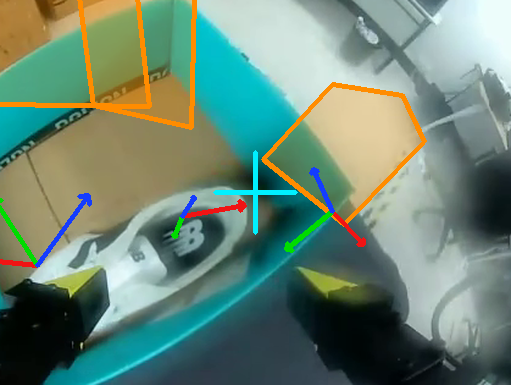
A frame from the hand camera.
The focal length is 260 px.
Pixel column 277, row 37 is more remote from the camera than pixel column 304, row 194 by 127.0 cm.
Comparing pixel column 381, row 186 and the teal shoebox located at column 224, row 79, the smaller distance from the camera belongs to the teal shoebox located at column 224, row 79.
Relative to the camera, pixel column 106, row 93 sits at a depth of 28.9 cm.
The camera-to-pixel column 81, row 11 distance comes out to 109.6 cm.
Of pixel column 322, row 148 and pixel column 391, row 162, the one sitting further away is pixel column 391, row 162.
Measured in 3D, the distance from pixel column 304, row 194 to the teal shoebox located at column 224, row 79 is 15.6 cm.
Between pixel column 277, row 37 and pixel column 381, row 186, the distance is 120.6 cm.
